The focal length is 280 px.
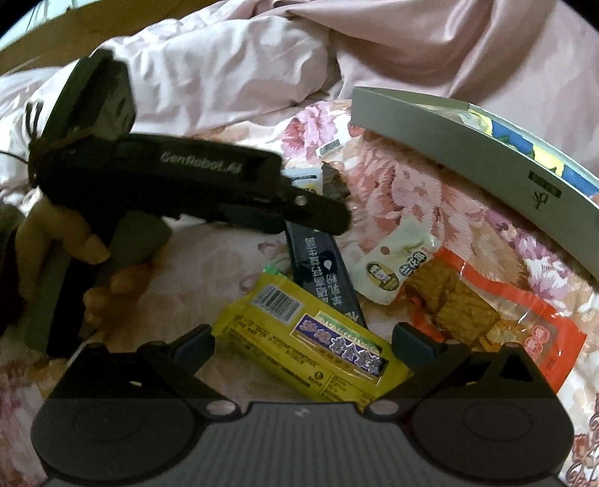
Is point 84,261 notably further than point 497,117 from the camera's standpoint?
No

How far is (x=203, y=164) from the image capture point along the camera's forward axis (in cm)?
9.9

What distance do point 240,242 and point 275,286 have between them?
89 millimetres

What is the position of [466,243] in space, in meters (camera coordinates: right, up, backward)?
(0.118, 0.012, -0.176)

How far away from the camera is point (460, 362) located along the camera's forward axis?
0.073m

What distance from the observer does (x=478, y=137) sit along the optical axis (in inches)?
5.33

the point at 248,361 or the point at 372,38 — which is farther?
the point at 372,38

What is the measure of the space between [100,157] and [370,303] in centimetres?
16.9

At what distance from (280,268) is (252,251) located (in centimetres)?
2.9

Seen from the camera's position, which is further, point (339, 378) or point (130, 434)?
point (339, 378)

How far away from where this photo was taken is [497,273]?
15.5 cm

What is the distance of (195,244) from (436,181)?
0.653 ft

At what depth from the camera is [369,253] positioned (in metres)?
0.192

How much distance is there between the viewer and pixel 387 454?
4.0cm

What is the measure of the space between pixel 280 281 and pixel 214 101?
30.7 centimetres

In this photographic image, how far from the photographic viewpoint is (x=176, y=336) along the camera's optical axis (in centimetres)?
15.4

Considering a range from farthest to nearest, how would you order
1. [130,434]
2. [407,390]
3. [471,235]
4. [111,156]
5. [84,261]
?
1. [471,235]
2. [84,261]
3. [111,156]
4. [407,390]
5. [130,434]

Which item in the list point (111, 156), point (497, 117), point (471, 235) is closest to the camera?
point (111, 156)

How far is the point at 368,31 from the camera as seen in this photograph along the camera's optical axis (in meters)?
0.290

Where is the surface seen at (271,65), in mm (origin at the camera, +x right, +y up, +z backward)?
(-45, 281, -327)

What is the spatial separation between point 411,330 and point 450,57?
0.429 metres

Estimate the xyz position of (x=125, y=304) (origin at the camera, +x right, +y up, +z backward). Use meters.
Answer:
(-0.110, -0.027, -0.144)

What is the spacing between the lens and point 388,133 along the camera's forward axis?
0.668 feet
